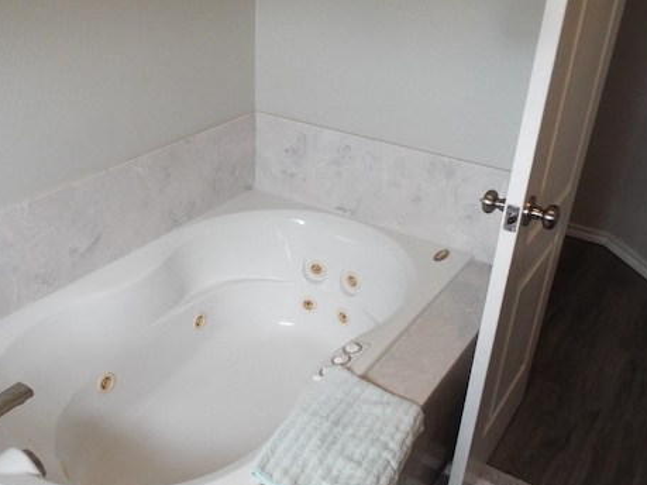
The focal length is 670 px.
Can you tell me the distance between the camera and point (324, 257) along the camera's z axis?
2.26 metres

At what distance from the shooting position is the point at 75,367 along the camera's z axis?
68.5 inches

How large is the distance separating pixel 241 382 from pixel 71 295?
0.59m

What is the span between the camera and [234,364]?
83.3 inches

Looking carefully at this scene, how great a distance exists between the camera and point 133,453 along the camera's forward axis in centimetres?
175

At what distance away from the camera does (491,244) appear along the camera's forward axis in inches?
81.0

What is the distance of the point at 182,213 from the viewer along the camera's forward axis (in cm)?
216

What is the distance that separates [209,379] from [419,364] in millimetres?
746

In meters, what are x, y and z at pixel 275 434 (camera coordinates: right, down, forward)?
(-0.10, 0.39, 1.32)

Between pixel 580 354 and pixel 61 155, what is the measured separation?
6.23 ft

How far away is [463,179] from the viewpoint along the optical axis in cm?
204

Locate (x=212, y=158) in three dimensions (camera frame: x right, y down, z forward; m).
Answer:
(-0.37, -0.28, 2.21)

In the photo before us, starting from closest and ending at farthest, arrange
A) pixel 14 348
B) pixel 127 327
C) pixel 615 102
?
pixel 14 348
pixel 127 327
pixel 615 102

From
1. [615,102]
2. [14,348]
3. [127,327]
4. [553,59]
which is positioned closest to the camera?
[553,59]

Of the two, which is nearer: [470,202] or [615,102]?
[470,202]

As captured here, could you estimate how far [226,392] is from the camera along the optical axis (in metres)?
2.00

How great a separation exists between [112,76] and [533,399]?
65.3 inches

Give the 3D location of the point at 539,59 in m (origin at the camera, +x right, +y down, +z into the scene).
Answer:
(0.37, -0.32, 1.19)

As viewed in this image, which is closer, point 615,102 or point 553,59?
point 553,59

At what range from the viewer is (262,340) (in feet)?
7.34

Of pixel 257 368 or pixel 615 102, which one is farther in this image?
pixel 615 102

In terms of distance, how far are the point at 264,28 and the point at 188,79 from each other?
36cm

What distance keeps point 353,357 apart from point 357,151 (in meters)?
0.83
